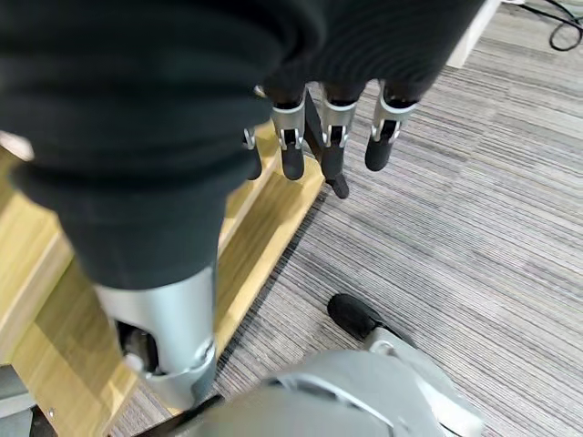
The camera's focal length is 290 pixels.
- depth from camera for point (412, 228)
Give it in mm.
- 553 mm
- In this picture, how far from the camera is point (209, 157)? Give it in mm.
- 49 mm
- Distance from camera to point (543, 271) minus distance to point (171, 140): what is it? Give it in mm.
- 435 mm
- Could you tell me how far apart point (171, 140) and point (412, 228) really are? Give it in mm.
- 579 mm
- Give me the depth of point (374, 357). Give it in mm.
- 176 mm
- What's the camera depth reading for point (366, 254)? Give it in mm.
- 565 mm
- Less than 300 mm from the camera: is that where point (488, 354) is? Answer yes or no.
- no
